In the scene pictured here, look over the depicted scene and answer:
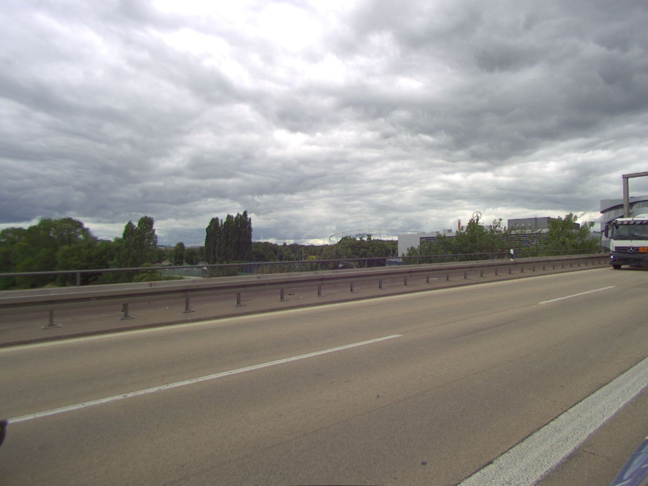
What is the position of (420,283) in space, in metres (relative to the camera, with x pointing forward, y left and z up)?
(14.77, -3.59, -1.45)

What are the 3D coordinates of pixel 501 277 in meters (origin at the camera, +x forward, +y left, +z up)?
(17.21, -7.73, -1.44)

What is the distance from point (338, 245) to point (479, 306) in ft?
162

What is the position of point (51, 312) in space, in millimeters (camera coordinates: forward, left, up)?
(8101, 5361, -1323)

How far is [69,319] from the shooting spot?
8666 mm

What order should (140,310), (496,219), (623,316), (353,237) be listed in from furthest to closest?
(353,237)
(496,219)
(140,310)
(623,316)

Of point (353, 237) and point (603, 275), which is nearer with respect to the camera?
point (603, 275)

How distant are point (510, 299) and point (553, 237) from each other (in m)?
25.5

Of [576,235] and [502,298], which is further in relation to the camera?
[576,235]

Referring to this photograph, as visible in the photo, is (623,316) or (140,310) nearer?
(623,316)

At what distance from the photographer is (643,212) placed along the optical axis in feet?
81.8

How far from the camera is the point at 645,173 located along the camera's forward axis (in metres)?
34.4

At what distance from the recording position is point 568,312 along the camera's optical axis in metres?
8.81

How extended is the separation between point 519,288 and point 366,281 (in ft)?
17.3

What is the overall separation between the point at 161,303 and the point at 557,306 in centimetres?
973

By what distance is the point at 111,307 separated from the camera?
31.5 ft

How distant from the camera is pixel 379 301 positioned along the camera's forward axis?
1102 centimetres

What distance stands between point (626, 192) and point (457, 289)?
31.7 meters

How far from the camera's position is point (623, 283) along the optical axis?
1455 cm

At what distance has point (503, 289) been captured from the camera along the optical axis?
43.7 ft

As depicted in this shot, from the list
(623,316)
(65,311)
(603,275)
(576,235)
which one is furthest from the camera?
(576,235)

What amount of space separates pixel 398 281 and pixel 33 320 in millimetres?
11404

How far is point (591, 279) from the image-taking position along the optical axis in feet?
53.5
